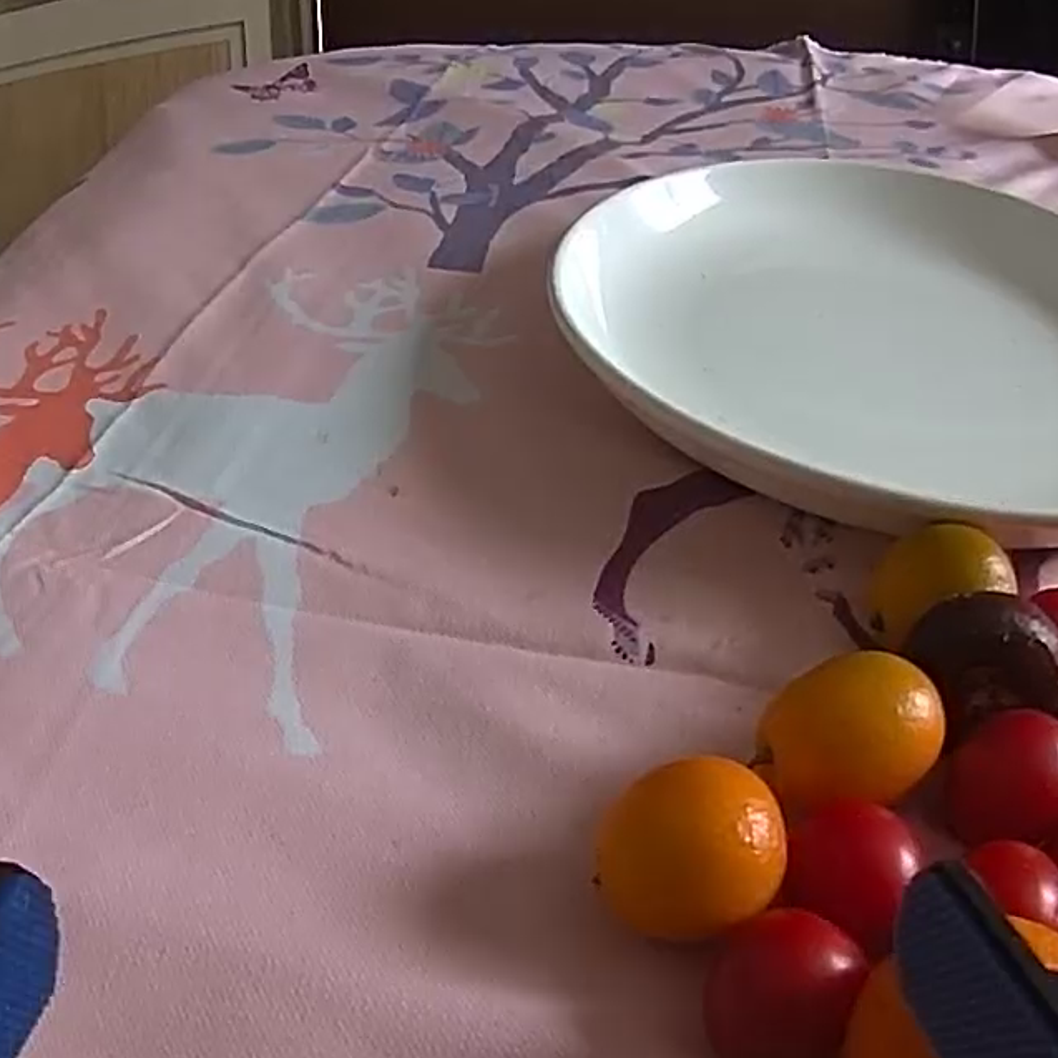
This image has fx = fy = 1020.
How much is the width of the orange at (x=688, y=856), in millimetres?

around 35 millimetres

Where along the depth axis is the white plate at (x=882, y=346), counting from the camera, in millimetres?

around 354 millimetres

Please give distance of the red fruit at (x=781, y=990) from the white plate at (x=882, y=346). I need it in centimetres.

around 26.9 centimetres

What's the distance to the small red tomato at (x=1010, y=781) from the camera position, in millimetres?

around 192 millimetres

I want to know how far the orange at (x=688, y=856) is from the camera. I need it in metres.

around 0.179 metres

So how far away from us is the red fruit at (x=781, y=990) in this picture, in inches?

around 6.4 inches

